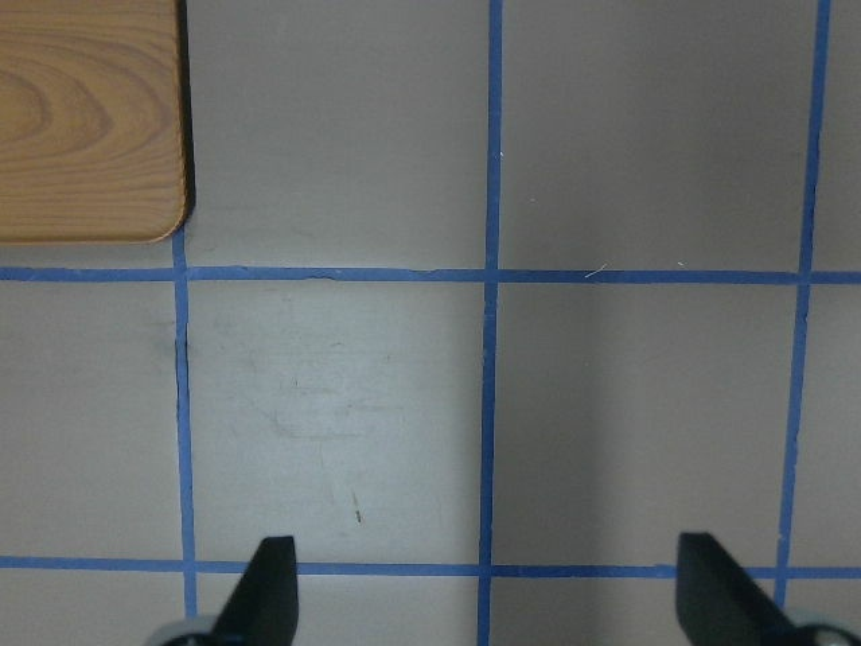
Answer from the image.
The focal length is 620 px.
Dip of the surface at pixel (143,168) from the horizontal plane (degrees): 1
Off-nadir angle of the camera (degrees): 6
